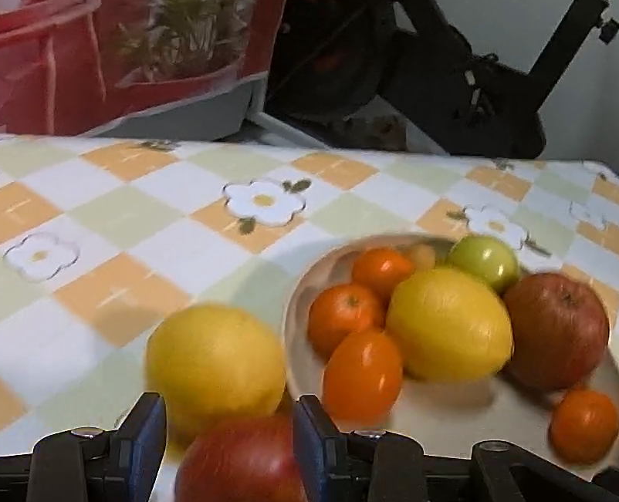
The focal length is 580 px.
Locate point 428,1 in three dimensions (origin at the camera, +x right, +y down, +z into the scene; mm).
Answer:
(271, -538, 1157)

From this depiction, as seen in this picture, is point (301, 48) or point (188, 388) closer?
point (188, 388)

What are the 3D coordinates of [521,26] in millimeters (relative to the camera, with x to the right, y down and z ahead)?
(541, -553, 1298)

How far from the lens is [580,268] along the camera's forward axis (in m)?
0.415

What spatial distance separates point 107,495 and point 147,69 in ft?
3.389

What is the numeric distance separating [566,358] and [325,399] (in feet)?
0.415

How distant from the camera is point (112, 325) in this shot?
0.924 ft

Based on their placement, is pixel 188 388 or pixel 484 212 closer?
pixel 188 388

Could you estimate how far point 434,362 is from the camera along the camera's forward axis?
0.863 feet

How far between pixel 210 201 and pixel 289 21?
3.560 feet

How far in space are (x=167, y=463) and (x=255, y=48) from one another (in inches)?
45.44

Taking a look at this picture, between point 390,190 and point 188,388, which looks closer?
point 188,388

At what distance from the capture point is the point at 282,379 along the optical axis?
23.3cm

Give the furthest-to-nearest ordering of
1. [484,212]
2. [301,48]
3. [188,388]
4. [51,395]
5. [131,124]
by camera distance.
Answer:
[301,48] > [131,124] > [484,212] > [51,395] > [188,388]

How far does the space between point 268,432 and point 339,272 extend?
0.146 meters

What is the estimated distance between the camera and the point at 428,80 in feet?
4.139

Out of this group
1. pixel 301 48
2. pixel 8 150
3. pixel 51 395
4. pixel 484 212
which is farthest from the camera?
pixel 301 48

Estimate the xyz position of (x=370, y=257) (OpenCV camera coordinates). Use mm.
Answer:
(33, 3, 312)

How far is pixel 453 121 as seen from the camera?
4.158 ft

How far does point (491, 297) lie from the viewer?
27.0 cm

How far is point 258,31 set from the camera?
3.992 feet

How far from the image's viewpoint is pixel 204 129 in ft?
4.129

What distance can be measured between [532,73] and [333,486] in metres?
1.166
